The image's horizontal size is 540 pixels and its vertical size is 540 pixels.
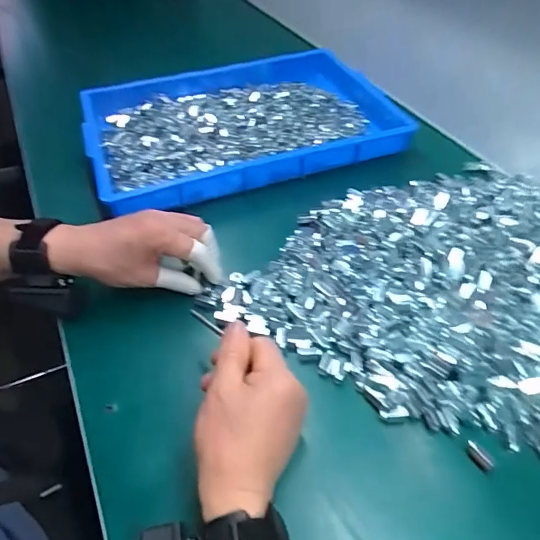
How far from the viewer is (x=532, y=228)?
0.41 meters

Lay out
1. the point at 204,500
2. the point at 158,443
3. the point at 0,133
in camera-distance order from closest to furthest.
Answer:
the point at 204,500, the point at 158,443, the point at 0,133

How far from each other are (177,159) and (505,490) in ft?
1.61

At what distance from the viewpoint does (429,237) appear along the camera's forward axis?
0.44m

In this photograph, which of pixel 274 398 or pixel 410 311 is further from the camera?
pixel 410 311

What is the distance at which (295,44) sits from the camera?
93.8cm

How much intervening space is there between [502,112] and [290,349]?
1230mm

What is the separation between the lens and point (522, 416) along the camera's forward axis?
0.36 meters

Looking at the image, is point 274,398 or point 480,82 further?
point 480,82

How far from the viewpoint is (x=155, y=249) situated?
401 mm

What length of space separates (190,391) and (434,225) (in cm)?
28.6

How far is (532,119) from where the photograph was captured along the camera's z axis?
51.09 inches

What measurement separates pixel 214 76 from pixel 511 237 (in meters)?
0.52

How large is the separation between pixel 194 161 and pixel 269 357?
0.33 metres

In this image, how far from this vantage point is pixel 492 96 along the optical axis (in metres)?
1.24

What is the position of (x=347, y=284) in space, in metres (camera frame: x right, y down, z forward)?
(0.075, 0.014, 0.428)

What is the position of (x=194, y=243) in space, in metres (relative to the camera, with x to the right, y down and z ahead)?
(-0.073, -0.026, 0.423)

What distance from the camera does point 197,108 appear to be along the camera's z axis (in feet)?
2.17

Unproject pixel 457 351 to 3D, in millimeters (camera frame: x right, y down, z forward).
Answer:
(162, 70, 378)

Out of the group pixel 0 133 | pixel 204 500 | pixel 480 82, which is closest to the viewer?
pixel 204 500

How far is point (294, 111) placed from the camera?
64.6cm

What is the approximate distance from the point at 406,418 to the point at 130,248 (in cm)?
28.2

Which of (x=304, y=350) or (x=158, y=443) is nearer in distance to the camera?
(x=158, y=443)
